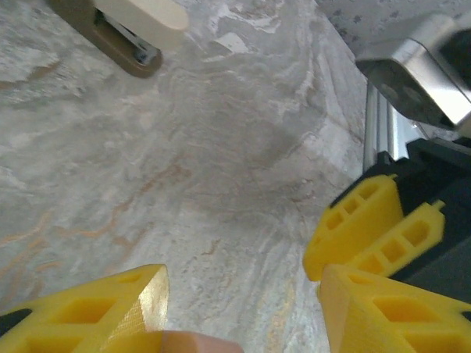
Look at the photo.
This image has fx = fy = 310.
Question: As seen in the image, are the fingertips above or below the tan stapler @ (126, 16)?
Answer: below

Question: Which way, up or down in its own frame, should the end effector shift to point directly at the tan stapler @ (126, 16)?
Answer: up

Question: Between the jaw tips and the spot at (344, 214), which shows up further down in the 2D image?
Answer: the jaw tips

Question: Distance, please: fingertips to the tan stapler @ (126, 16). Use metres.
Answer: 0.135

